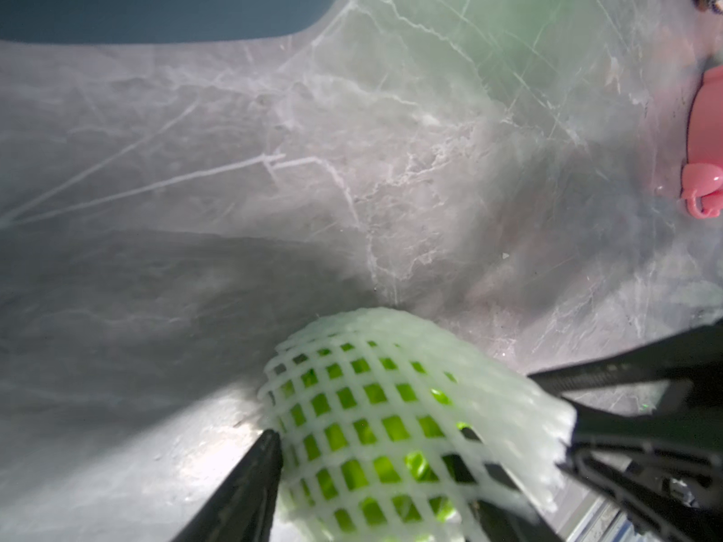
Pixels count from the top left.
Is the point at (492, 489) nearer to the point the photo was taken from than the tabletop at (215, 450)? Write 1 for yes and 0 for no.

1

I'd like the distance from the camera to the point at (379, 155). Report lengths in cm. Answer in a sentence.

Seen from the camera, the point at (379, 155) lies at a depth of 14.3 cm.

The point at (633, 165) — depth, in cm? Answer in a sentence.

Measured from the camera, the point at (633, 165) is 24.8 cm away.

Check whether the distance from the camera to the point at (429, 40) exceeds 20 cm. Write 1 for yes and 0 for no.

0

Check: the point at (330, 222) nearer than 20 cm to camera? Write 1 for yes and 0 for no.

1

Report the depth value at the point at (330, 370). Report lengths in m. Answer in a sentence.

The camera sees the point at (330, 370) at a depth of 0.098 m.

